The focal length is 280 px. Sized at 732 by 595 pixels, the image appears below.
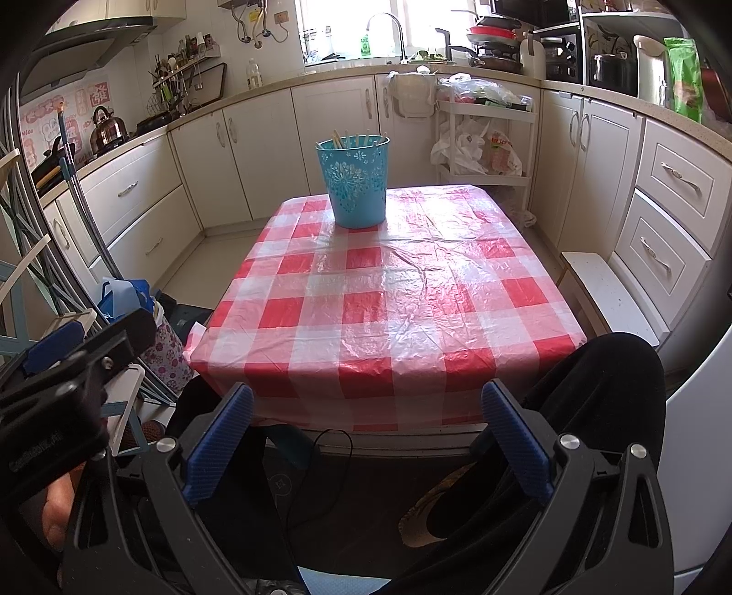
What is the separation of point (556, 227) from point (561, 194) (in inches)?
5.96

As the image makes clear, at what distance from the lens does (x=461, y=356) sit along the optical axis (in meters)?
0.286

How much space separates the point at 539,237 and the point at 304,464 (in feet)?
4.287

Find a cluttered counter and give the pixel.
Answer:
(595, 92)

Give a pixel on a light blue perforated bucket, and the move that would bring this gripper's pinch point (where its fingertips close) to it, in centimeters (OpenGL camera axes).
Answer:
(356,183), offset (-2.3, 24.6, -31.8)

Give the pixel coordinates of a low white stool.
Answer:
(609, 293)

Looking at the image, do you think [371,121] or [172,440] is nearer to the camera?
[172,440]

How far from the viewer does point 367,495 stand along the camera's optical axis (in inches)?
21.22

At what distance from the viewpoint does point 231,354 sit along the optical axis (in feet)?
1.028

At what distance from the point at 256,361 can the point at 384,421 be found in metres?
0.169

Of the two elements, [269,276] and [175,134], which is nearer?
[269,276]

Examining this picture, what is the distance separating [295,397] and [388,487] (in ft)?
1.338

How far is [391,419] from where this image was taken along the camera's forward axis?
12.71 inches

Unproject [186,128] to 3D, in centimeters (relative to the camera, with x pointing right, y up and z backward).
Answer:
(-95.1, 93.3, -101.9)

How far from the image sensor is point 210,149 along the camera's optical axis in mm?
1125

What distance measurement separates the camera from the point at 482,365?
274 millimetres

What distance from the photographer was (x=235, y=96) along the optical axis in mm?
934

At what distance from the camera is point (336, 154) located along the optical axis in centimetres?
40.9

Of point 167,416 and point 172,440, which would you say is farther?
point 167,416

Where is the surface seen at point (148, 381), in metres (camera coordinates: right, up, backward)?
(-0.610, -0.207, -0.586)
